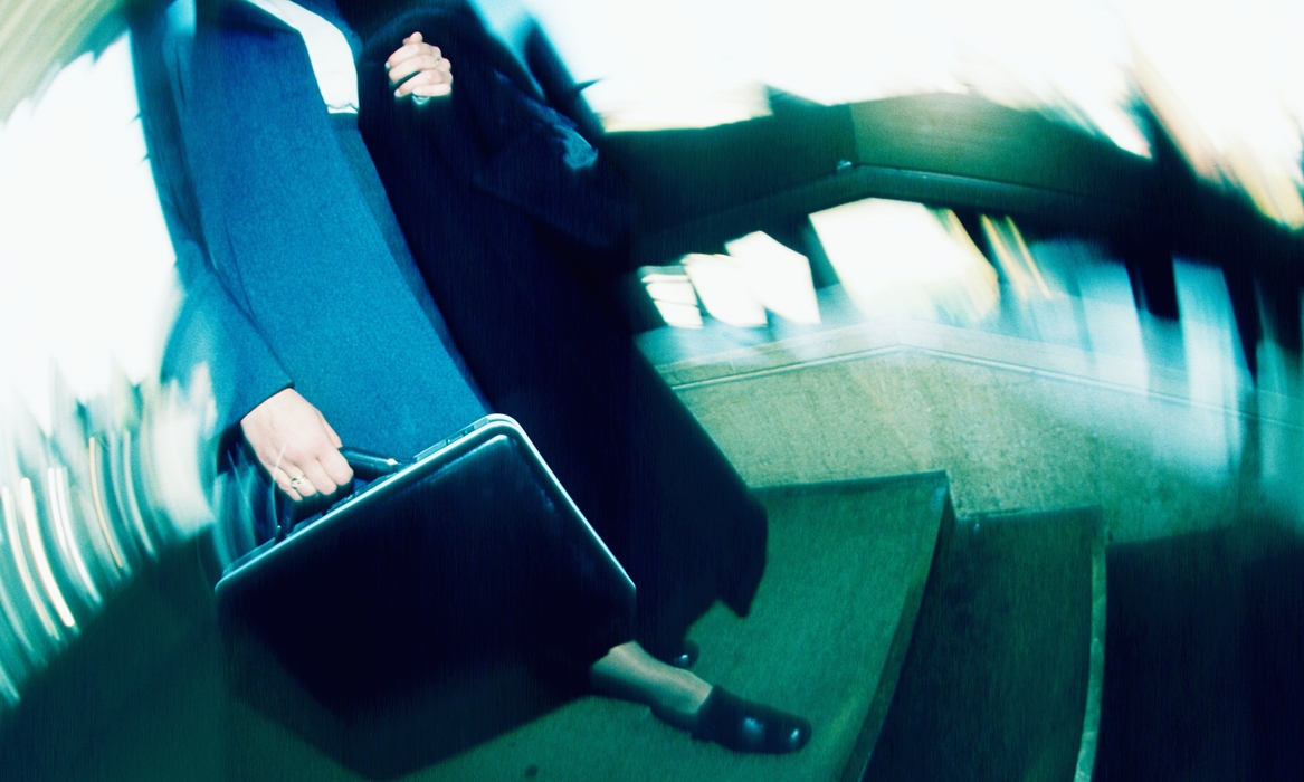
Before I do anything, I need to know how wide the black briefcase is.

47.5 centimeters

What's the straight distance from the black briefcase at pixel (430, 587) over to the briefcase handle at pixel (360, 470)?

16.6 centimeters

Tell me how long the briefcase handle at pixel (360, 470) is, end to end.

15.9 centimeters

